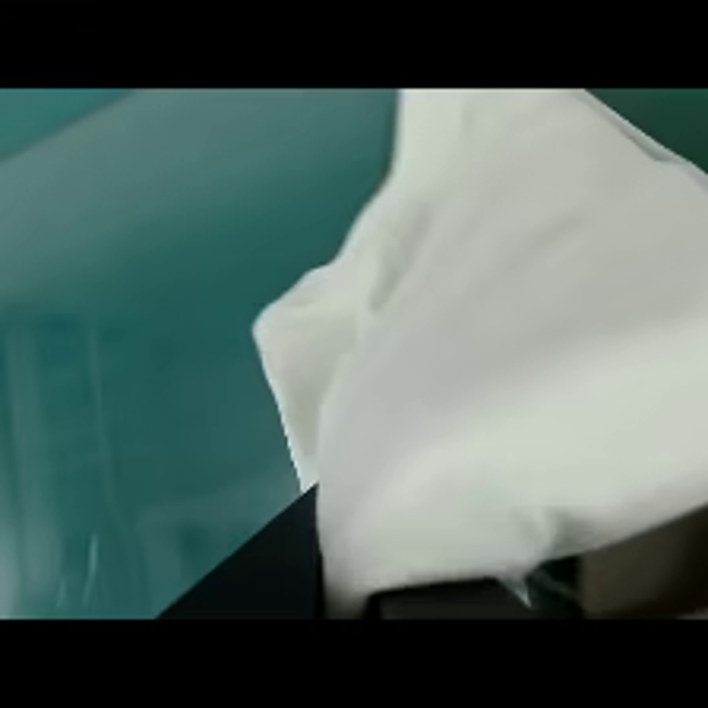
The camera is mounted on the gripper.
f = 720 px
[request] What's the camera depth reading for the point at (165, 516)? No need to be exact.
[reply] approx. 0.41 metres
[request] distance camera the point at (131, 418)
No need to be exact.
[reply] approx. 0.42 metres
[request] Give me the range from the camera to the point at (169, 535). No need to be exact.
[reply] approx. 0.41 metres
[request] Taking depth into account, what's the distance between the point at (150, 529) and the point at (131, 418)? No need to be exact.
[reply] approx. 0.07 metres
[request] Estimate how far from the lens the point at (216, 551) is. No need to be exact.
[reply] approx. 0.40 metres
[request] What depth would a depth sensor at the camera report for the point at (150, 529)? No need to be exact.
[reply] approx. 0.42 metres
[request] Range to the point at (251, 466)? No need to be exact.
[reply] approx. 0.39 metres
[request] For this image, is the point at (184, 380) less than 0.7 metres away from the camera?
[reply] yes
